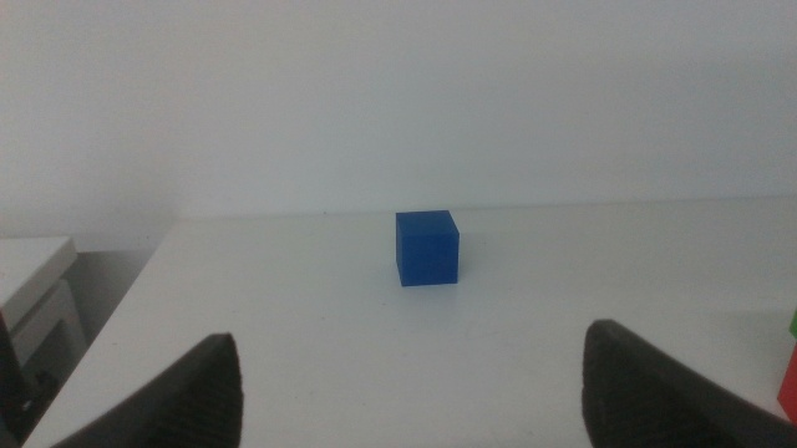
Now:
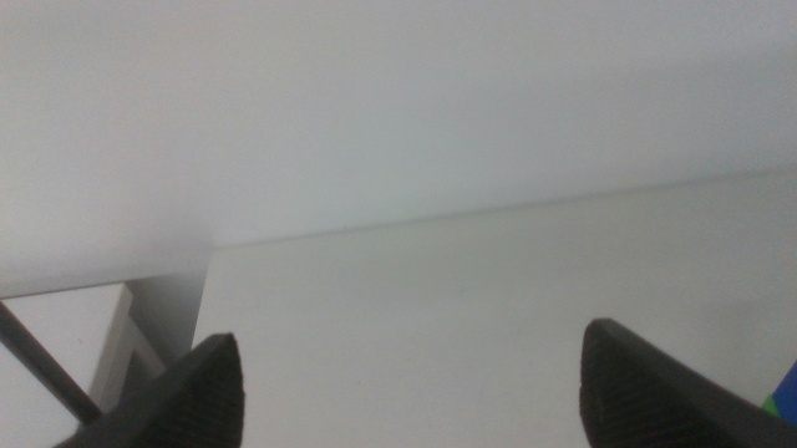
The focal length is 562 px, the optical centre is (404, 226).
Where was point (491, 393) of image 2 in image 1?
[463, 331]
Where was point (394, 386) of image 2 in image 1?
[350, 321]
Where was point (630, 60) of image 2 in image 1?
[615, 46]
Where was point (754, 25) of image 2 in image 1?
[730, 25]
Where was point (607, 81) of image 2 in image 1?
[593, 66]
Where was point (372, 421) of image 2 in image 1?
[320, 347]
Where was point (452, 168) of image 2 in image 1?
[437, 147]
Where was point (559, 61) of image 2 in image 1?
[548, 37]
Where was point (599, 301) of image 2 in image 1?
[587, 270]
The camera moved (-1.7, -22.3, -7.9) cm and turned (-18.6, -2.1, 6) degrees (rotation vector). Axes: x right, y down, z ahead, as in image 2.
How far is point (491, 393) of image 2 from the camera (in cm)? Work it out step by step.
Same point in image 1: (463, 331)
Lens distortion: small
Corrected for the turn = (463, 331) rotated by (18.6, 2.1, -6) degrees = (485, 139)
Disparity in y = 139 - 393 = -254 px
Pixels from centre = 139 - 226 = -87 px
Depth = (focal length * move down - pixels from centre * move ahead) / disparity = (562 * (-22.3) - (-87) * (-7.9)) / (-254) = (-12532.6 - 687.3) / (-254) = -13219.9 / (-254) = 52.0 cm
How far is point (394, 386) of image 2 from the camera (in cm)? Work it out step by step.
Same point in image 1: (350, 321)
Lens distortion: small
Corrected for the turn = (350, 321) rotated by (18.6, 2.1, -6) degrees = (372, 141)
Disparity in y = 141 - 386 = -245 px
Pixels from centre = 141 - 226 = -85 px
Depth = (focal length * move down - pixels from centre * move ahead) / disparity = (562 * (-22.3) - (-85) * (-7.9)) / (-245) = (-12532.6 - 671.5) / (-245) = -13204.1 / (-245) = 53.9 cm
